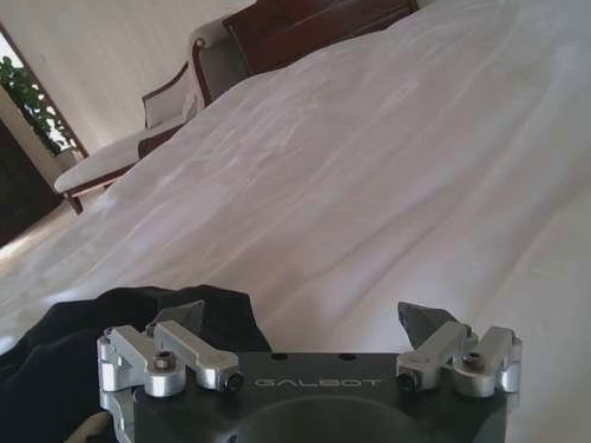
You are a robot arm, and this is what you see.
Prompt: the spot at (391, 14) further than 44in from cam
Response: yes

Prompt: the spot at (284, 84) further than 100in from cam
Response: no

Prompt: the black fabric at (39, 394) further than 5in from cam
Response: yes

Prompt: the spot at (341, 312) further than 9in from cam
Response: yes

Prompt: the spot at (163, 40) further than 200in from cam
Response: no

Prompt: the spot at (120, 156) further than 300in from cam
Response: no

